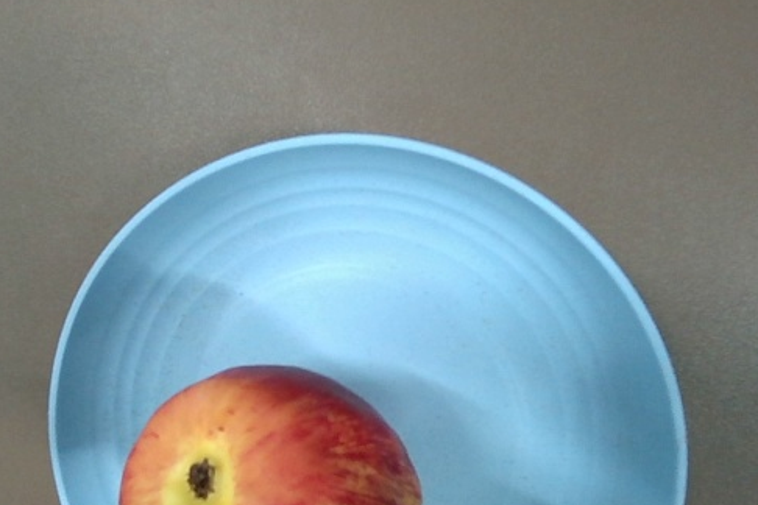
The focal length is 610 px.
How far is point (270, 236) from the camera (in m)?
0.197
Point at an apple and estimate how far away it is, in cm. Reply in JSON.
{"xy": [269, 499], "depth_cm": 11.6}
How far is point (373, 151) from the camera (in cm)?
18.1
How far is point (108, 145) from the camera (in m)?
0.214
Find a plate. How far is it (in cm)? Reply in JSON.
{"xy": [390, 265], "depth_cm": 19.2}
